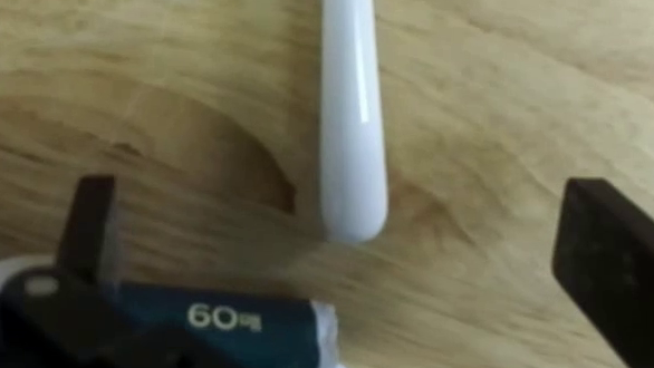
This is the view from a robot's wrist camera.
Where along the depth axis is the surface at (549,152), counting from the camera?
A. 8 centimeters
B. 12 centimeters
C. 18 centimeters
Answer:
C
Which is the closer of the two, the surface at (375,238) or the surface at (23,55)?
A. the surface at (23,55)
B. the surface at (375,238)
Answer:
A
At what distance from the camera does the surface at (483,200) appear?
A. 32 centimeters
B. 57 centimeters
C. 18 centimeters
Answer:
C
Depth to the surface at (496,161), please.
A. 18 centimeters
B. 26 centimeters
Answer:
A
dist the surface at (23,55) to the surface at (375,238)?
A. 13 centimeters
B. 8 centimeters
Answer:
B
